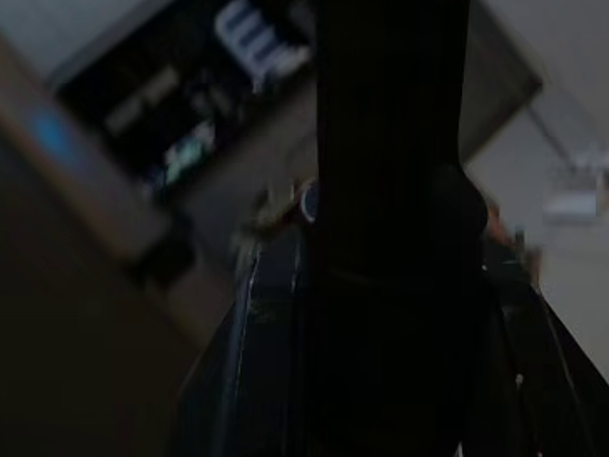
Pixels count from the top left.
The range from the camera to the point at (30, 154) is 54.1 cm.
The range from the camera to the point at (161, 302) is 56.9 cm.
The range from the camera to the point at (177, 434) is 7.2 cm.
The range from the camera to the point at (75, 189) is 55.2 cm.
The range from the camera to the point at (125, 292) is 56.3 cm.
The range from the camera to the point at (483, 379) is 8.3 cm.
